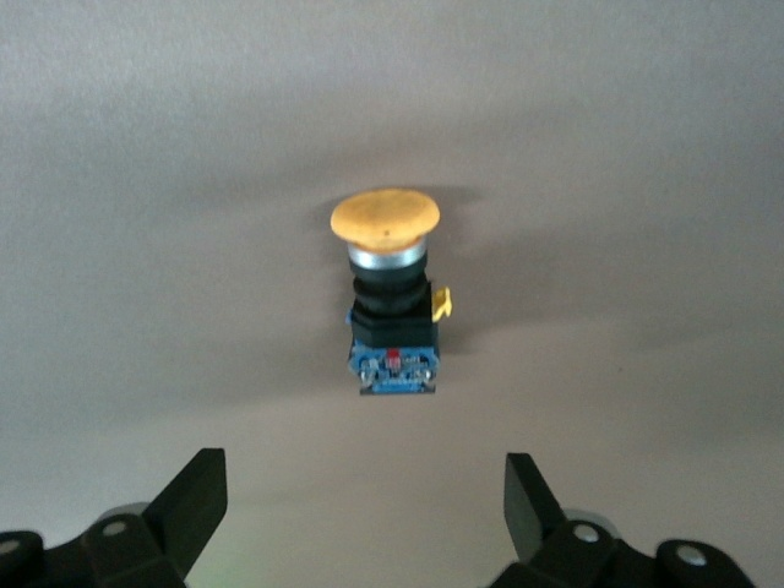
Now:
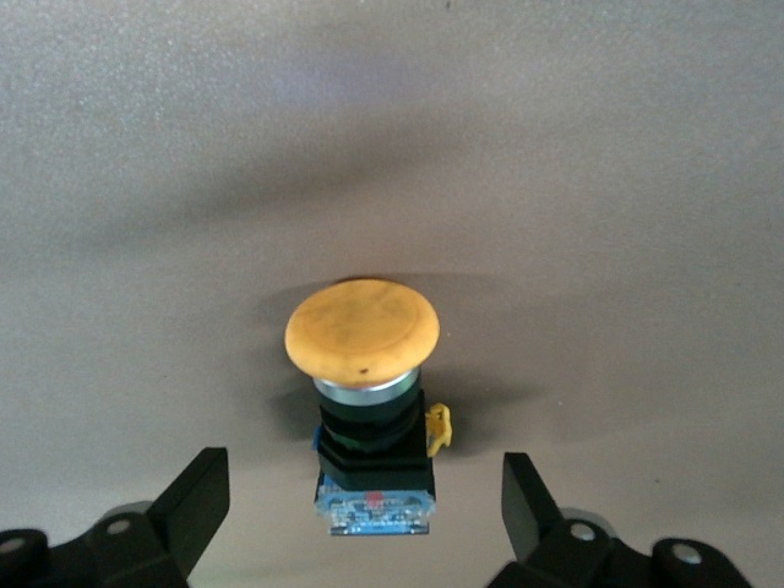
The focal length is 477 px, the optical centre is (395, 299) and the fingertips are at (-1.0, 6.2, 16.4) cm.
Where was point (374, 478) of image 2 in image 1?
[394, 336]
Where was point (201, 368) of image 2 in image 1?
[262, 268]
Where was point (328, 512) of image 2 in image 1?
[359, 371]
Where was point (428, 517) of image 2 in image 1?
[434, 378]
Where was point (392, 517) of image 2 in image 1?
[407, 375]
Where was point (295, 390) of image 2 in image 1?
[333, 283]
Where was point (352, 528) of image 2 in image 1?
[376, 387]
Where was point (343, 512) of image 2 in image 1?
[370, 371]
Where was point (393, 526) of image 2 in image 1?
[408, 384]
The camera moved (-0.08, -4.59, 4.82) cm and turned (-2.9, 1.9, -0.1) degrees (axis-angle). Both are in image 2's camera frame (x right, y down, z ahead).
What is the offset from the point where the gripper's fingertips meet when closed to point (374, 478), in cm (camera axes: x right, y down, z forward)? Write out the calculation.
In image 1: (394, 336)
Lens distortion: small
Without the rotation = (394, 336) rotated by (2.9, -1.9, 0.1) degrees = (378, 312)
Shift in y = 312 - 478 = -166 px
Pixels from centre = 312 - 299 = 13 px
Depth = (focal length * move down - pixels from centre * move ahead) / shift = (477 * (-4.59) - 13 * 4.82) / (-166) = (-2189.43 - 62.66) / (-166) = -2252.09 / (-166) = 13.6 cm
Right of the camera = (x - centre x) * depth / focal length = (374 - 395) * 13.6 / 477 = -0.6 cm
Down from the camera = (y - centre y) * depth / focal length = (478 - 299) * 13.6 / 477 = 5.1 cm
Offset = (right, down, depth) - fingertips = (-0.6, 5.1, 13.6) - (-1.0, 6.2, 16.4) = (0.4, -1.1, -2.8) cm
If I closed now, would that point be between the fingertips? maybe
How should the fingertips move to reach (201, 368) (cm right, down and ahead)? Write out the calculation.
In image 1: (262, 268)
Lens distortion: small
Without the rotation = (262, 268) rotated by (2.9, -1.9, 0.1) degrees = (244, 243)
Shift in y = 243 - 368 = -125 px
Pixels from centre = 243 - 299 = -56 px
Depth = (focal length * move down - pixels from centre * move ahead) / shift = (477 * (-4.59) - (-56) * 4.82) / (-125) = (-2189.43 - (-269.92)) / (-125) = -1919.51 / (-125) = 15.4 cm
Right of the camera = (x - centre x) * depth / focal length = (201 - 395) * 15.4 / 477 = -6.3 cm
Down from the camera = (y - centre y) * depth / focal length = (368 - 299) * 15.4 / 477 = 2.2 cm
Offset = (right, down, depth) - fingertips = (-6.3, 2.2, 15.4) - (-1.0, 6.2, 16.4) = (-5.3, -4.0, -1.0) cm
If I closed now, would that point be between the fingertips? no
